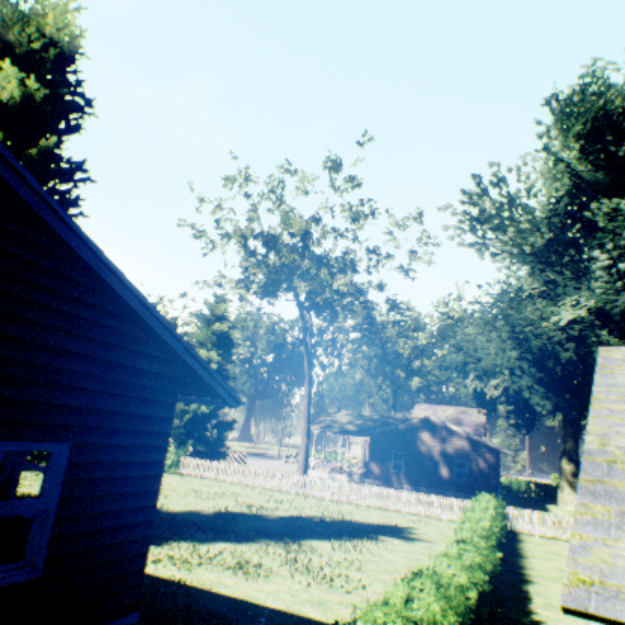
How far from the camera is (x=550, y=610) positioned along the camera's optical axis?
1402 cm

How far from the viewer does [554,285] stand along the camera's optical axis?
17514mm

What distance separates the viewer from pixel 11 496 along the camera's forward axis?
8920mm

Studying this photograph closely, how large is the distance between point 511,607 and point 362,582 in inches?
167

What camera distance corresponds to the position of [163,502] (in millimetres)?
24029

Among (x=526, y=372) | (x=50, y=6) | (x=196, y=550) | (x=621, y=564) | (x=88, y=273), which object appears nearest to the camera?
(x=621, y=564)

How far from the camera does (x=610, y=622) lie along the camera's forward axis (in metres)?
1.69

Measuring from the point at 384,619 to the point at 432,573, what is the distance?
7.87 ft

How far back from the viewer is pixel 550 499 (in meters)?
56.4

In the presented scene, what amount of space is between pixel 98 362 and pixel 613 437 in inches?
242

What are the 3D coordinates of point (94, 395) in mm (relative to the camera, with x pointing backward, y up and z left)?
(-6716, -1152, 3057)

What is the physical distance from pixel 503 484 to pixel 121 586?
196ft

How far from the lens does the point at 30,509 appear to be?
19.2 feet

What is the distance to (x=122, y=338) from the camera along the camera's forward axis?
7.19 m

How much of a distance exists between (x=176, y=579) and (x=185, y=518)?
7.97 metres

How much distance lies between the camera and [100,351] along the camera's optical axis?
22.3 feet

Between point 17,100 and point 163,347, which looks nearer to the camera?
point 163,347

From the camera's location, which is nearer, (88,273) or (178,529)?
(88,273)

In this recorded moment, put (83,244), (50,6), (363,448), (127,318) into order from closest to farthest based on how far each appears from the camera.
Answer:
(83,244), (127,318), (50,6), (363,448)

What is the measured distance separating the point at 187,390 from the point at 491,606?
859 centimetres

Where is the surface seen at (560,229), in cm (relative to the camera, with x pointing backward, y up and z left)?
(-1767, 304, -907)

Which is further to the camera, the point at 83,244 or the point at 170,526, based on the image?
the point at 170,526

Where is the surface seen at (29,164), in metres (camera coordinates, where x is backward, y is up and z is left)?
(-17.26, 5.34, 10.26)
